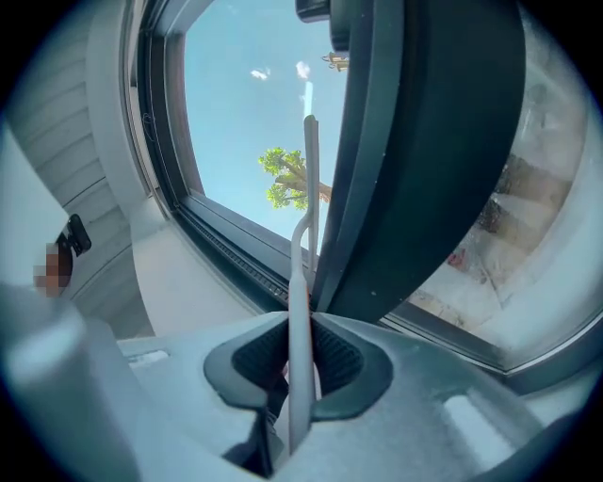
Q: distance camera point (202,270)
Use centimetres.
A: about 34.6 centimetres
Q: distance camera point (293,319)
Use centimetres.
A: about 9.2 centimetres
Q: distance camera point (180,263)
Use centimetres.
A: about 35.6 centimetres
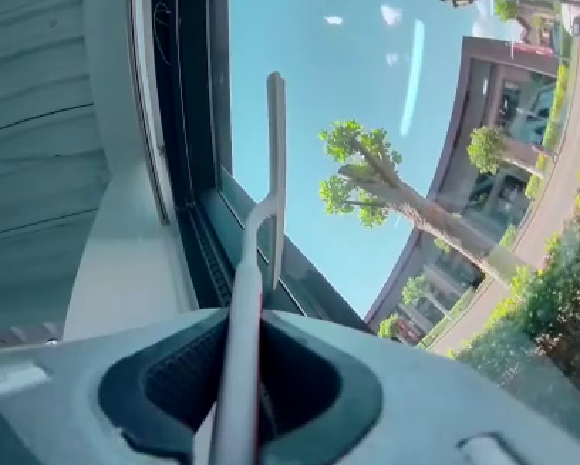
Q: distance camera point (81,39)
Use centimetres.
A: about 51.9 centimetres
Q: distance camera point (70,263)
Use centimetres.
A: about 112.7 centimetres
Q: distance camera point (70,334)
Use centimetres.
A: about 21.2 centimetres
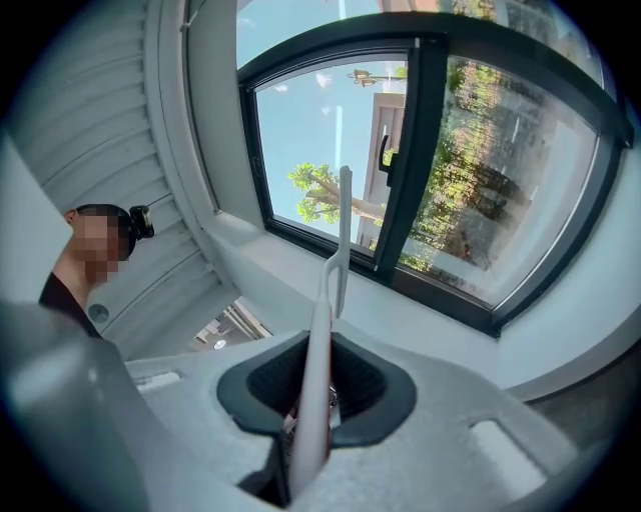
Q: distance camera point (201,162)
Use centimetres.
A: about 89.5 centimetres
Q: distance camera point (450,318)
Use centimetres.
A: about 49.7 centimetres
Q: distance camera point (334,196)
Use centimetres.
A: about 62.5 centimetres
